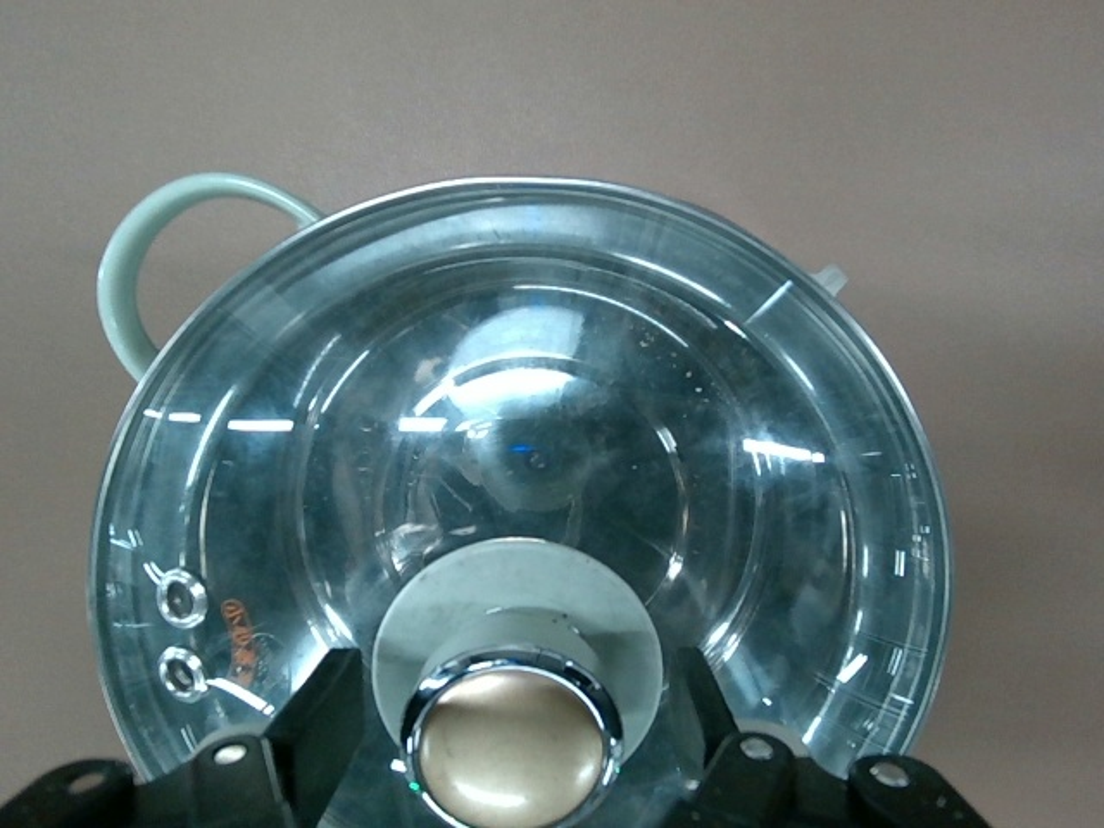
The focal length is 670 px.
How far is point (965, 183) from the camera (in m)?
0.30
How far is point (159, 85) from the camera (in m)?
0.29
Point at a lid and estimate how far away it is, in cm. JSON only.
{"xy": [580, 366], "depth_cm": 17.2}
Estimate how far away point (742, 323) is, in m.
0.18
